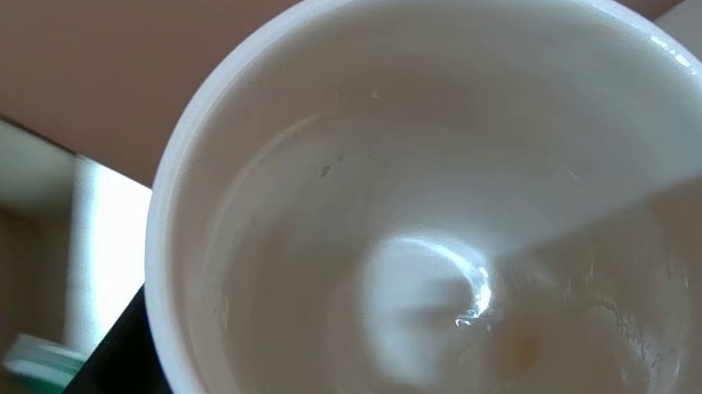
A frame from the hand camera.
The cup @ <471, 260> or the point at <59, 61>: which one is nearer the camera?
cup @ <471, 260>
